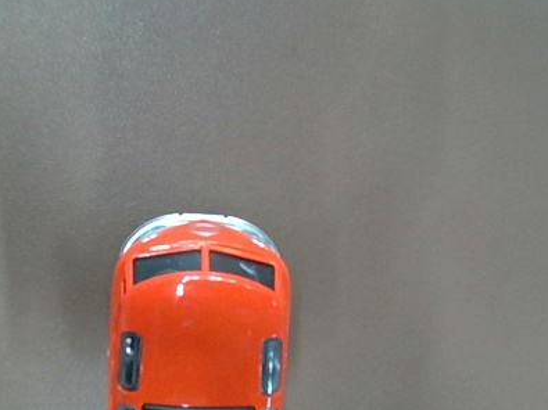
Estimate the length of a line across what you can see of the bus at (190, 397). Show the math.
Actual span ≈ 4.5 cm
Edges: (110, 394), (282, 402)
Span in pixels = √((282 - 110)² + (402 - 394)²) = 172 px
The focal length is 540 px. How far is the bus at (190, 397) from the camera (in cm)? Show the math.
Depth = focal length · actual span / span in pixels = 540 · 4.5 / 172 = 14.1 cm
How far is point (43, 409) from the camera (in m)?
0.17
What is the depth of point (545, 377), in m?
0.19
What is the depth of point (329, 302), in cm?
17.8
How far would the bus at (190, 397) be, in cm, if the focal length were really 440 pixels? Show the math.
Depth = focal length · actual span / span in pixels = 440 · 4.5 / 172 = 11.5 cm
